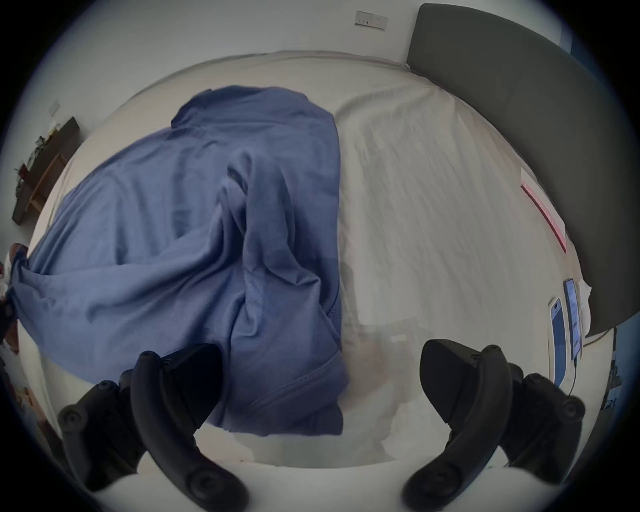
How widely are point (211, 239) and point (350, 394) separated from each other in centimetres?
13.2

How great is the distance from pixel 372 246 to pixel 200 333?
0.430 ft

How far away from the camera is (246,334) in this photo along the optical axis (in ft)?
0.308

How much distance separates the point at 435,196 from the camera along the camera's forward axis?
16.5cm

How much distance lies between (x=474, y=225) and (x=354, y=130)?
17.8 cm

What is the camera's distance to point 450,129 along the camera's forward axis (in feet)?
0.832

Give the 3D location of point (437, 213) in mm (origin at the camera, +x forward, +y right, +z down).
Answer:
(156, 113, -41)

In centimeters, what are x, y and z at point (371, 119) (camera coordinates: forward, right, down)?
(22.0, 7.4, -19.6)

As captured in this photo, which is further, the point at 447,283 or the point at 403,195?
the point at 403,195

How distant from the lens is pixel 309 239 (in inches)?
5.18

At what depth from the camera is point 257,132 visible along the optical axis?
0.186 meters

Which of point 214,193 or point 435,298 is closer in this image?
point 435,298

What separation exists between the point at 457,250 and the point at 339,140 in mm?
167

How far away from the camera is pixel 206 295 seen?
0.338 ft

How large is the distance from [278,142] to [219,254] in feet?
0.446

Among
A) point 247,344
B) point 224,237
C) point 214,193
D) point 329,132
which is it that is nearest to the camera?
point 247,344

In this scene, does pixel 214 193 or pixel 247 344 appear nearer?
pixel 247 344

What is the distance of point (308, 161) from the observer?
0.161 metres

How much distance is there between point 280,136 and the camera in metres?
0.180

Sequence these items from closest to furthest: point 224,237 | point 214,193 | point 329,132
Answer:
point 224,237 < point 214,193 < point 329,132

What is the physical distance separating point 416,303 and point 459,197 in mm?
144

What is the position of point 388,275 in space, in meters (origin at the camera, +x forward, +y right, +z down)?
(0.128, 0.049, 0.014)

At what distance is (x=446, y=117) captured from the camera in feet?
0.934
